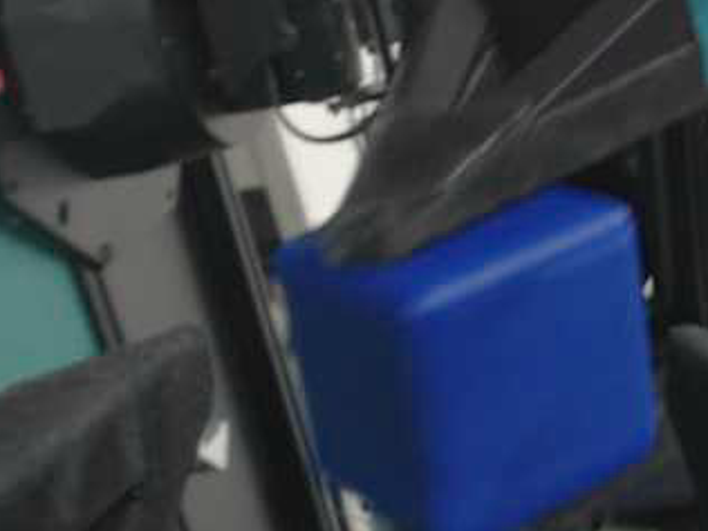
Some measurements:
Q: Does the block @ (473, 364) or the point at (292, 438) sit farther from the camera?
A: Given the block @ (473, 364) and the point at (292, 438), the farther one from the lens is the point at (292, 438).
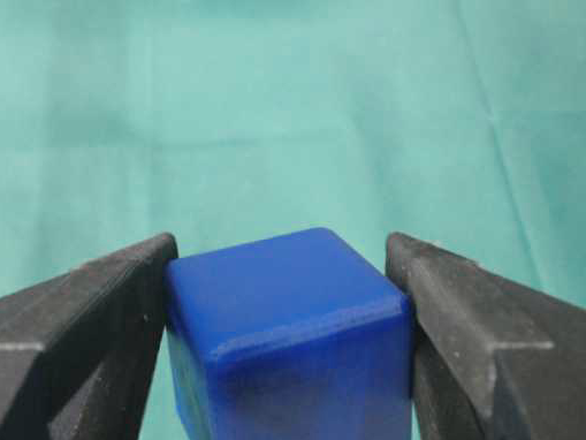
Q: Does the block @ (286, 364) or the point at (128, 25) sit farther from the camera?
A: Given the block @ (286, 364) and the point at (128, 25), the farther one from the lens is the point at (128, 25).
